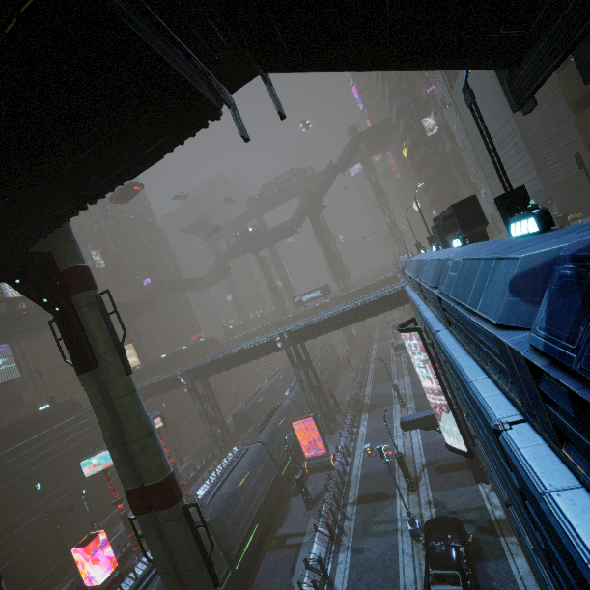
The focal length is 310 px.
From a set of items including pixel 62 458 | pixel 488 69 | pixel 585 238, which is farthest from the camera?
pixel 62 458

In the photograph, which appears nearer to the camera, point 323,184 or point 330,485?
point 330,485

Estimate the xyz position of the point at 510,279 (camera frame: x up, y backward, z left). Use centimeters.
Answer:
(20, -409, -283)

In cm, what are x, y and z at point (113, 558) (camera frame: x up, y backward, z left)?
(-2124, -2469, 1463)

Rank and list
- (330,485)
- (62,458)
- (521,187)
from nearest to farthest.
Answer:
(521,187) → (330,485) → (62,458)

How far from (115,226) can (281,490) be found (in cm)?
6394

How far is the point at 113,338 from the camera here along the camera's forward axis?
39.8ft

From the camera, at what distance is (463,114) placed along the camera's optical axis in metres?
30.0

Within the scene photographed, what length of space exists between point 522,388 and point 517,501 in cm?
328

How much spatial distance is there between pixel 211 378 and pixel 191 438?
12631 mm

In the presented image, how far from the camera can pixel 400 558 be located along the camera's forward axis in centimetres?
1618

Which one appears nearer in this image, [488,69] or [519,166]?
[488,69]

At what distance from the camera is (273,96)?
28.0 ft

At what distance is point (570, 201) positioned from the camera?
2160 centimetres

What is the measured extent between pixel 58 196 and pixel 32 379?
158ft

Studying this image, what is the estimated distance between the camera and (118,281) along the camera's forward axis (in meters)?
65.3

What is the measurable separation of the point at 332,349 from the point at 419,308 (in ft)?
141

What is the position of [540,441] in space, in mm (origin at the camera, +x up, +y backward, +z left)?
(-1804, -3800, -3008)

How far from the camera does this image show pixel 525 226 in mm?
5760

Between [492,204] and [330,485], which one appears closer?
[330,485]

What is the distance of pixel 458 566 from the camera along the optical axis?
13405 mm

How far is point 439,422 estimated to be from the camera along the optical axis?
1893 cm

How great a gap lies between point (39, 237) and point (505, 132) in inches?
1191
